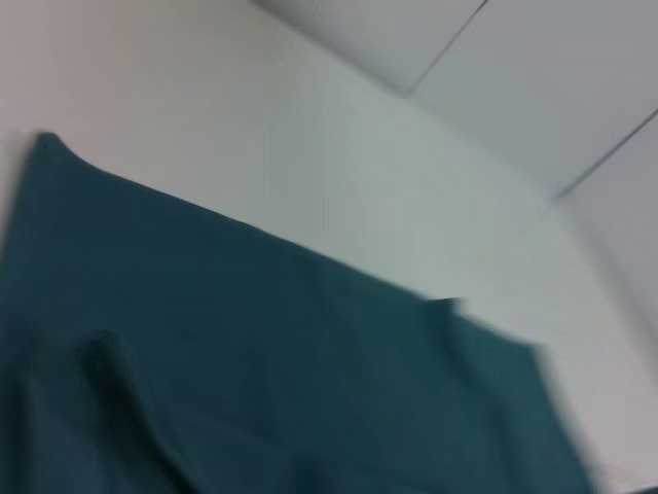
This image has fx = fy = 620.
Prompt: how far is it the spot at pixel (362, 147) to the spot at pixel (339, 64)
[inches] A rough figure will do.
Response: Roughly 8 in.

Prompt: The shirt @ (258, 372): more than 30 in from the lens or not?
Response: No.

Prompt: Is the spot at pixel (467, 107) nearer the camera than the spot at pixel (208, 472), or is it the reverse?
Response: The spot at pixel (208, 472).

Prompt: How far is the spot at pixel (129, 109) from me, looking through this camera (inches)? A rough figure will do.
Response: Roughly 19 in.

Prompt: camera-to-spot at pixel (339, 64) minus camera-to-spot at pixel (63, 191) (inches)? A rough figure will do.
Response: Roughly 21 in.

Prompt: In this picture, how far from the camera is the spot at pixel (362, 147) (inches)? A rough figure will do.
Response: Roughly 30 in.

